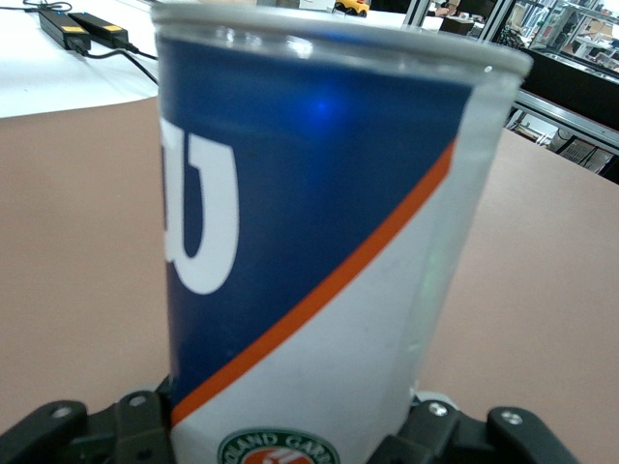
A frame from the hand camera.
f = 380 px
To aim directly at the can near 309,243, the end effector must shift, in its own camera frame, up.
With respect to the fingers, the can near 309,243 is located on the right.
